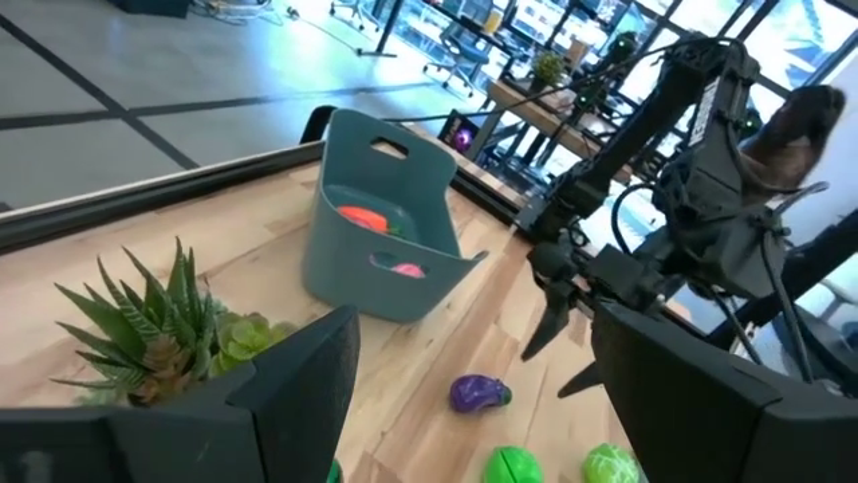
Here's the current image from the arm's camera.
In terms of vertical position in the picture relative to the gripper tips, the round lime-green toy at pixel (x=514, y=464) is further down.
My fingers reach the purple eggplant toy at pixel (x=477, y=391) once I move 1.3 inches right, 8.9 inches down and 10.1 inches forward.
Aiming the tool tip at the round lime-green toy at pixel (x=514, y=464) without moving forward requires 2.3 inches right and 9.5 inches down.
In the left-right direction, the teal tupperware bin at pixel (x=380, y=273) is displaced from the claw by 2.5 inches left.
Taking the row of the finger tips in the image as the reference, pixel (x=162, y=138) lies above it.
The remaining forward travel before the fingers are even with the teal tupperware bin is 11.6 inches.
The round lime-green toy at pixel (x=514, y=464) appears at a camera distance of 14.3 inches.
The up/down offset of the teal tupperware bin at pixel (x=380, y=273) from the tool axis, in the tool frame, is 4.5 inches down.
